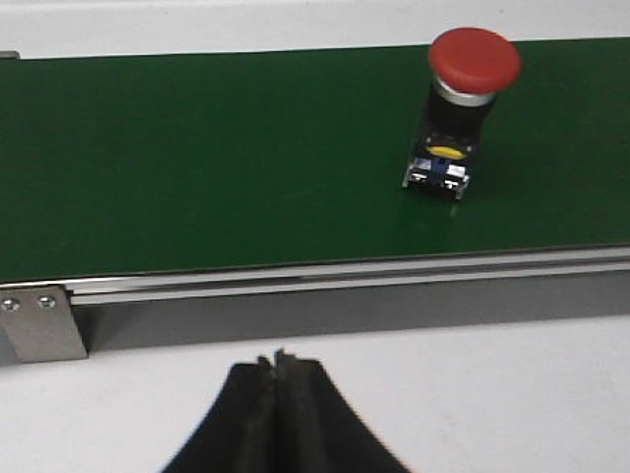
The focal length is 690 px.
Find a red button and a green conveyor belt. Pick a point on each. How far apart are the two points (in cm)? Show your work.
Red button: pixel (472, 60), depth ≈ 29.0 cm
Green conveyor belt: pixel (64, 167), depth ≈ 34.7 cm
Gap in the image plane ≈ 19.1 cm
Depth gap = 34.7 - 29.0 = 5.7 cm
Distance = sqrt(gap in the image plane^2 + depth gap^2) = sqrt(19.1^2 + 5.7^2) = 19.9 cm
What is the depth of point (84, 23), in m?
0.518
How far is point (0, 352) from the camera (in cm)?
36.3
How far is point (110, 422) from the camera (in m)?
0.343
